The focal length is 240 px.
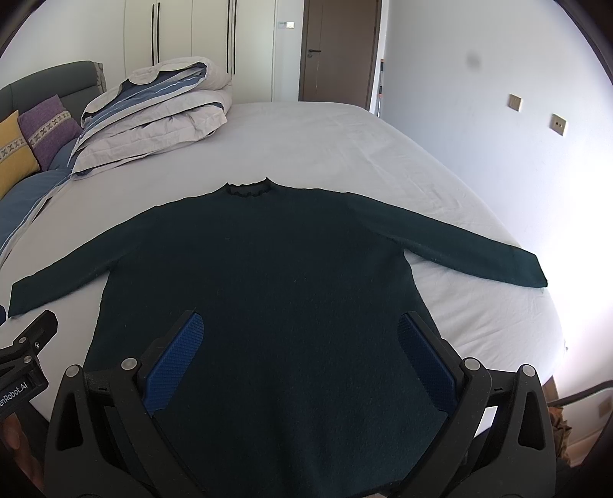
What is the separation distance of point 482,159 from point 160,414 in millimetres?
1904

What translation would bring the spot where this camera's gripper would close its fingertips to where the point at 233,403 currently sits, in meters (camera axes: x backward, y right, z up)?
(-0.112, -0.086, -0.153)

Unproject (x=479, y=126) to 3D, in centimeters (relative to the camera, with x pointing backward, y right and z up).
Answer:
(-115.3, 121.7, 85.1)

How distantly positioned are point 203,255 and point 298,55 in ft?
9.390

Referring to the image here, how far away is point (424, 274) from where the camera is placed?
41.3cm

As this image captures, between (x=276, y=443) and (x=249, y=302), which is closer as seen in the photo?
(x=276, y=443)

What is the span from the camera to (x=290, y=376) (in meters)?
0.275

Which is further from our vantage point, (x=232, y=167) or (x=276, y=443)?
(x=232, y=167)

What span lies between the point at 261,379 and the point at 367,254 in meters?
0.288

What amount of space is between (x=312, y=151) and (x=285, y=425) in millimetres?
769

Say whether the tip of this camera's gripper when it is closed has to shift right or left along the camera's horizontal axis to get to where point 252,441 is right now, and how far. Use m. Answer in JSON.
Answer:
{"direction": "left", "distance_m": 0.061}

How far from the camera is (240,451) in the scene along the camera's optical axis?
197 mm

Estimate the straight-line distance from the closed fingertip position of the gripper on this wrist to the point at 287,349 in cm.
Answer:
20.0

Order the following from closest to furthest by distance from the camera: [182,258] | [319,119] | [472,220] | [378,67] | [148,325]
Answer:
1. [148,325]
2. [182,258]
3. [472,220]
4. [319,119]
5. [378,67]

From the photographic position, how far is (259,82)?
6.461 feet

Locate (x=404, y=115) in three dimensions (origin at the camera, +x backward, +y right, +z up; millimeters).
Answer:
(-2031, 1040, 1383)

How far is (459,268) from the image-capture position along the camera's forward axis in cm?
42.8

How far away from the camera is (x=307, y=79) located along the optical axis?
2.355m

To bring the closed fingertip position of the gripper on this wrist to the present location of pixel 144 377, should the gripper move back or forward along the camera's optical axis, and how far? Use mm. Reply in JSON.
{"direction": "back", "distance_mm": 68}

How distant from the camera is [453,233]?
510 mm

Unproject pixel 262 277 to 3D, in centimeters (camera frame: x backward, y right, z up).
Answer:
(-38.3, -6.6, -4.4)

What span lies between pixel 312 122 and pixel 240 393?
1.144 metres

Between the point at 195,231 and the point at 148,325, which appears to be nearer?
the point at 148,325

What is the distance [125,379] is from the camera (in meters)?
0.057

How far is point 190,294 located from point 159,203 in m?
0.316

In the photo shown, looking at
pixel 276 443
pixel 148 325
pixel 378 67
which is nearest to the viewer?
pixel 276 443

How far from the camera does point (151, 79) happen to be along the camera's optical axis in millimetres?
654
